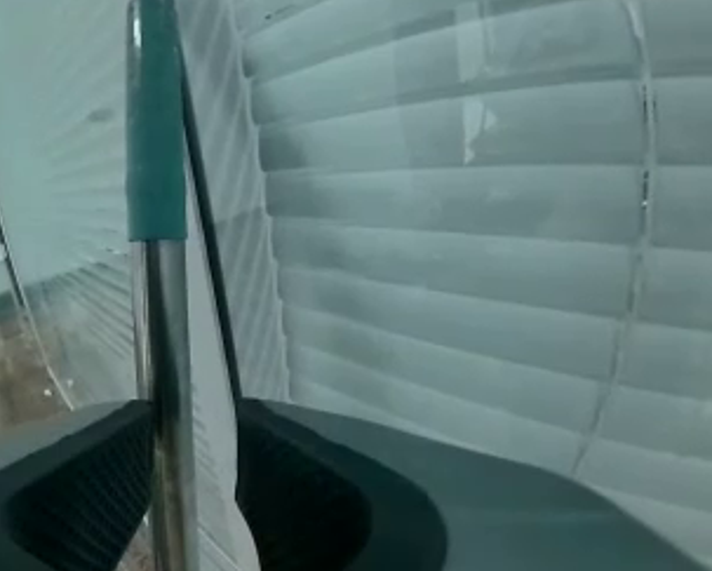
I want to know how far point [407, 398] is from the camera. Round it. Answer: About 0.18 m
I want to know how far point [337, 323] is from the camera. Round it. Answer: About 0.18 m
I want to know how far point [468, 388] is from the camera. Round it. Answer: About 0.16 m
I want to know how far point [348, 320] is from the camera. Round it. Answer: About 0.18 m
